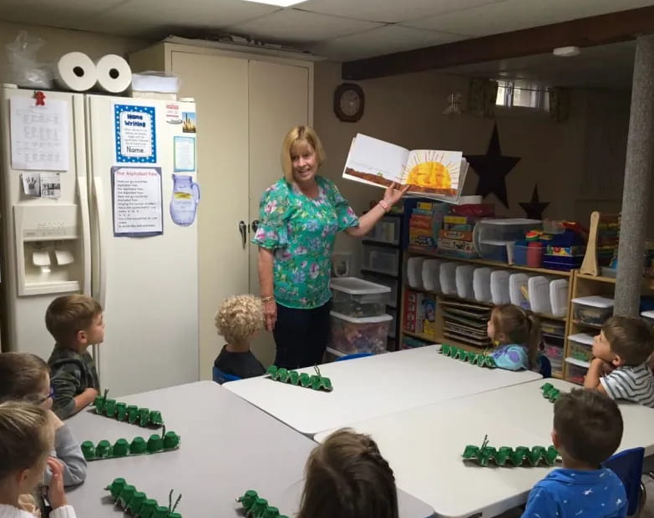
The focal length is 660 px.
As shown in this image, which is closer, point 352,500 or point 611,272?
point 352,500

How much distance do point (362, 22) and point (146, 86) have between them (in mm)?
1133

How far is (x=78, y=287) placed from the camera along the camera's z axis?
312cm

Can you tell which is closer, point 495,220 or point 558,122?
point 495,220

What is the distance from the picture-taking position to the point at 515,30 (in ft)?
11.6

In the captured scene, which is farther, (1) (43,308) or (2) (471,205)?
(2) (471,205)

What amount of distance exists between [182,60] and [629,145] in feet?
7.51

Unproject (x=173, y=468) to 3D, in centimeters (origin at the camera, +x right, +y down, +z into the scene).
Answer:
(-41, 55, 173)

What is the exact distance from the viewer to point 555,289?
3.56 metres

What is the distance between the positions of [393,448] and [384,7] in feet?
6.79

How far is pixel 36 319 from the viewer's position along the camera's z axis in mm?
2995

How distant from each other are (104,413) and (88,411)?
72 millimetres

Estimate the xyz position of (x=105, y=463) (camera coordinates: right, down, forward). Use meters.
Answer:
(-0.59, 0.55, 1.75)

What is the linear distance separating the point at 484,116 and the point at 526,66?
775 millimetres

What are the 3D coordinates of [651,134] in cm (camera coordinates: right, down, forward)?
(147, -56, 304)

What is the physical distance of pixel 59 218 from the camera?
300cm

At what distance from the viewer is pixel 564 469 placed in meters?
1.63

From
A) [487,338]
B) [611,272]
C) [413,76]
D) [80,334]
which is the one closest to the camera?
[80,334]

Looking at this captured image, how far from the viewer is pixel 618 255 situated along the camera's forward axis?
10.4 feet

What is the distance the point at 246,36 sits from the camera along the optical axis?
378 centimetres

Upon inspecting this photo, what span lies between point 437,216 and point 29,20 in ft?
8.49

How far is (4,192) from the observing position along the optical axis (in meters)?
2.90

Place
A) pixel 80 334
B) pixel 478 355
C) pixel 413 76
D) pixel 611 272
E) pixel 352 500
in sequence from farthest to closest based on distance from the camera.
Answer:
pixel 413 76
pixel 611 272
pixel 478 355
pixel 80 334
pixel 352 500
